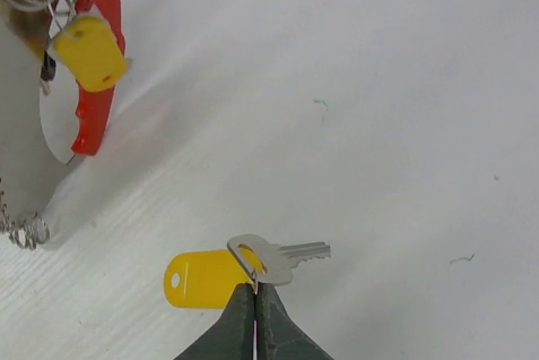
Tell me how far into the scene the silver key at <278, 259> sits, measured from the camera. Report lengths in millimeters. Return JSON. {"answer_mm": 160}
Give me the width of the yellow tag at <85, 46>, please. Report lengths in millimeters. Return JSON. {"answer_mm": 22}
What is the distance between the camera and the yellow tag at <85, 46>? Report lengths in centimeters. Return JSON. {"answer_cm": 17.3}
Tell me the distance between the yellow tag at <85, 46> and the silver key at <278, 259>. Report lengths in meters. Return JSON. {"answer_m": 0.114}
